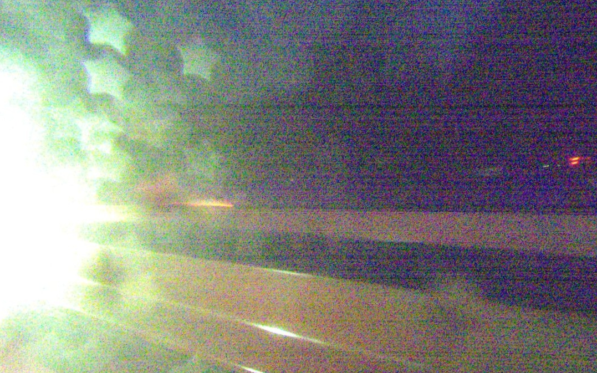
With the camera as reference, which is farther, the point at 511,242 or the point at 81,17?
the point at 511,242

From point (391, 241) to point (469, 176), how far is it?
2833 cm

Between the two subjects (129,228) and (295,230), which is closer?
(295,230)

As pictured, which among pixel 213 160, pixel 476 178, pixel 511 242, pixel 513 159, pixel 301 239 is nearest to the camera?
pixel 511 242

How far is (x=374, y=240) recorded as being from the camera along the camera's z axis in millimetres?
5967

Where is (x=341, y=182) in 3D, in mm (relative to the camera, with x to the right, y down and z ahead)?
(3282, -288, 41382)

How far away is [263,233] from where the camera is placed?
7.41 m

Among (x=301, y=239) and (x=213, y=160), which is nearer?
(x=301, y=239)

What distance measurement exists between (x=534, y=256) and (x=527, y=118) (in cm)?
3346

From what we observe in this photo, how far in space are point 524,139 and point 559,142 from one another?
3.35 metres

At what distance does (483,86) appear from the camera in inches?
1479

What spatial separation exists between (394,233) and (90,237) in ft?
24.9

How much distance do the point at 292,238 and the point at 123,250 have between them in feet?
14.9

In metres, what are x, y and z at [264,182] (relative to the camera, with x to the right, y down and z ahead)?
(-3.29, -0.45, 56.43)

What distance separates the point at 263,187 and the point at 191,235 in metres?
45.7

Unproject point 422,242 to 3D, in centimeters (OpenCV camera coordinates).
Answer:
(126, 55, 551)

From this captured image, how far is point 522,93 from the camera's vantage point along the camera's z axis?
34.9 metres

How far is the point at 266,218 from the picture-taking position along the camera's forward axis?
7.43 meters

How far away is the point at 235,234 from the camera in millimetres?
7830

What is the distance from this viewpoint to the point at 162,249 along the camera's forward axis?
30.3ft

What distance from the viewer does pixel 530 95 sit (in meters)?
34.6

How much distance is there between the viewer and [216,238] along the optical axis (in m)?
8.17

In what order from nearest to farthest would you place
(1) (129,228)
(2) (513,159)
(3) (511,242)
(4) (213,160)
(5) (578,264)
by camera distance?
(5) (578,264)
(3) (511,242)
(1) (129,228)
(2) (513,159)
(4) (213,160)
